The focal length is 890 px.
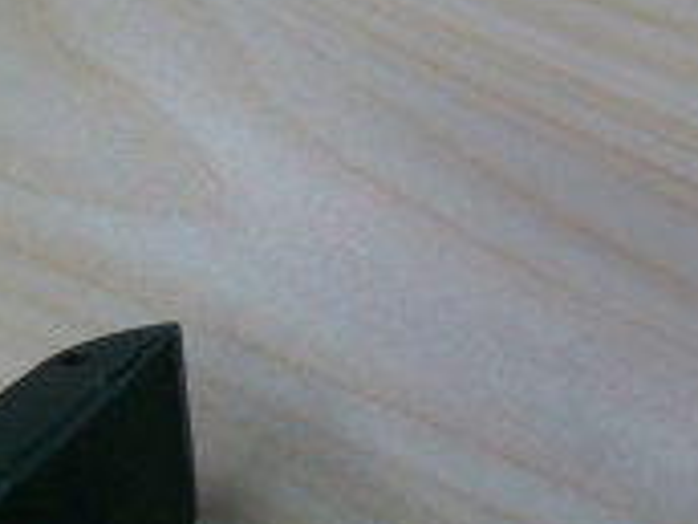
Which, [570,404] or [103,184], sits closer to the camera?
[570,404]

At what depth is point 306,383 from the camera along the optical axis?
0.108 meters

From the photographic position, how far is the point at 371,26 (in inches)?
5.27

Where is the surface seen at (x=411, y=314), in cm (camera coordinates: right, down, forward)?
(0.8, 0.7, 11.0)

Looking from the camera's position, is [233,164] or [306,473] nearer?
[306,473]

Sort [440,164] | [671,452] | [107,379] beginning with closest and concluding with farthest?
[107,379]
[671,452]
[440,164]

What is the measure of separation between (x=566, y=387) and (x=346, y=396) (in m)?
0.026

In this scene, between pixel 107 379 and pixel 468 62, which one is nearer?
pixel 107 379

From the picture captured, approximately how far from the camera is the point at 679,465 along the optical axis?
0.094 metres

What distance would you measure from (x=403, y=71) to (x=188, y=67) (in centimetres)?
3.1

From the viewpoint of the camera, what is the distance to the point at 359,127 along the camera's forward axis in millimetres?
125

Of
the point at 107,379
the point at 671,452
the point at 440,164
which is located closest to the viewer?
the point at 107,379

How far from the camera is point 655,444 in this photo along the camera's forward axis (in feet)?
0.316

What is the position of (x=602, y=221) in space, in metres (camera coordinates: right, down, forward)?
(0.033, -0.005, 0.112)

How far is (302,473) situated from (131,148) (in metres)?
0.053

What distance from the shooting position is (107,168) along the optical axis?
0.128 m

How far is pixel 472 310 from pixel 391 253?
0.013 m

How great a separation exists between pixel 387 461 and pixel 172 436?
0.095 ft

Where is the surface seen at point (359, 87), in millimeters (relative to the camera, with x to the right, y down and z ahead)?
(2, -25, 129)

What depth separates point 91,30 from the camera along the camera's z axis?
0.463 feet

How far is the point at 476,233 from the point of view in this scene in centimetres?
11.4

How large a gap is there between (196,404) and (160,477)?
2.9cm

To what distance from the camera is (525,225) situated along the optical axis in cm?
11.3
